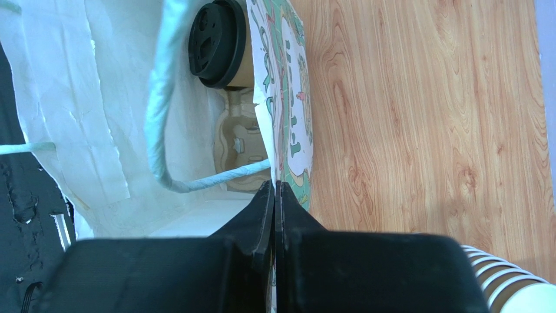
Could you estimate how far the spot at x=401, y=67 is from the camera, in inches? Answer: 16.6
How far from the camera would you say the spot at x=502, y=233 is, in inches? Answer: 18.3
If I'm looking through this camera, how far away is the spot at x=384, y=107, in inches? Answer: 16.7
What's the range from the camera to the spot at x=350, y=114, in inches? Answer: 16.4
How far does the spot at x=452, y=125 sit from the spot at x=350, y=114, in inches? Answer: 6.8
